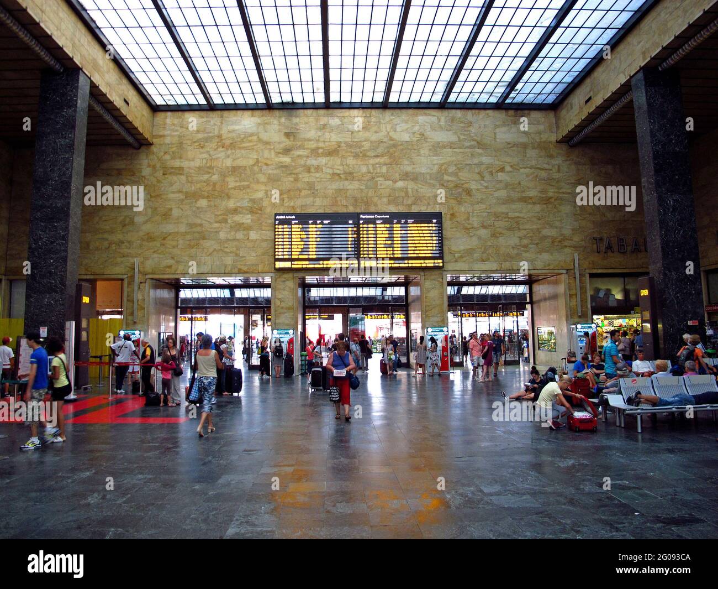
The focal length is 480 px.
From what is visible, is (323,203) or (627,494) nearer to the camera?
(627,494)

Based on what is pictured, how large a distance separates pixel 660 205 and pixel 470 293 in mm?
12891

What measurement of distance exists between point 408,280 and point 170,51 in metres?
13.2

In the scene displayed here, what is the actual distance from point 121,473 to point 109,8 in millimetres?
14911

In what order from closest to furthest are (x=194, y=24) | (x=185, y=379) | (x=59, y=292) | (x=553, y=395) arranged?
(x=553, y=395) < (x=59, y=292) < (x=194, y=24) < (x=185, y=379)

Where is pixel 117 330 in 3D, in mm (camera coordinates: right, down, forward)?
(-9911, 1476, 19828)

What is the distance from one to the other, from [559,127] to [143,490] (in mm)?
21314

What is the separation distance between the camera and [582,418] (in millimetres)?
7859

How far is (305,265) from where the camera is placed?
20.0 m

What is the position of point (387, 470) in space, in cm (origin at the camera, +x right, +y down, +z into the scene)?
(34, 210, 574)

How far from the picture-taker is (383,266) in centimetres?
2000

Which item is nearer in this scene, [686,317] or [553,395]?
[553,395]

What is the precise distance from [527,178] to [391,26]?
28.4 feet

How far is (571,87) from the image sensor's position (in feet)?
64.5

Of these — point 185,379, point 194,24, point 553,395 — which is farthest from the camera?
point 185,379

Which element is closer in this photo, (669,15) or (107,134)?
(669,15)

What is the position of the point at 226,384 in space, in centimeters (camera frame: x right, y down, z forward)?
(-364, 247, 1321)

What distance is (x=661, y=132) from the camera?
1450cm

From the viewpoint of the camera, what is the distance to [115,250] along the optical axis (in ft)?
65.2

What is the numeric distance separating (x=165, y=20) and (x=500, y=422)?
15.5m

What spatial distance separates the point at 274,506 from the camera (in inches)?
178

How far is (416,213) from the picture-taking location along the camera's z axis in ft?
66.2

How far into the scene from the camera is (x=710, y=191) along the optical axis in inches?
774
